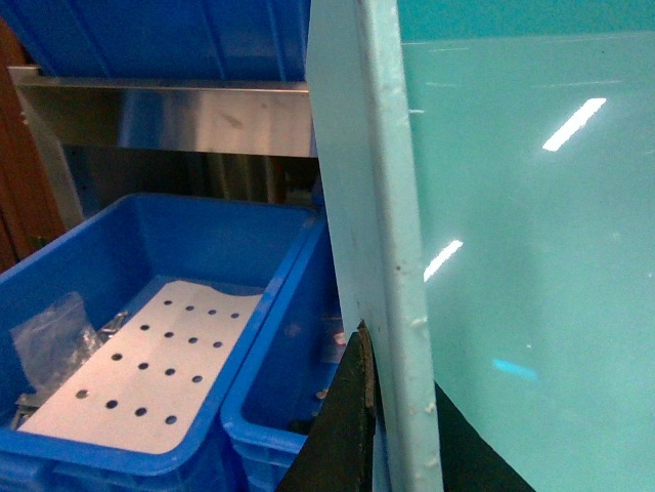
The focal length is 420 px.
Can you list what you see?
I see blue bins, a pale sheet with round holes, a clear plastic bag, a metal crossbar, a large pale teal panel and a dark pointed shape at the bottom.
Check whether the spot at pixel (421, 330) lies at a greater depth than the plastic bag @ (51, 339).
Nope.
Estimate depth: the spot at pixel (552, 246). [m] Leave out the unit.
0.162
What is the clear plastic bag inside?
The left blue bin.
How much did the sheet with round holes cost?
Can't tell from the photo.
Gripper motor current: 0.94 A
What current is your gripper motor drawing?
My gripper motor is drawing 0.94 A.
